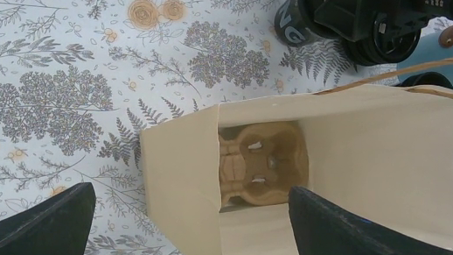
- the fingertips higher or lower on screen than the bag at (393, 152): lower
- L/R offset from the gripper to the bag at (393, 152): right 18.8 cm
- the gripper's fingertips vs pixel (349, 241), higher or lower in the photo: higher
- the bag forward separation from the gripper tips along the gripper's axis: 12.2 cm
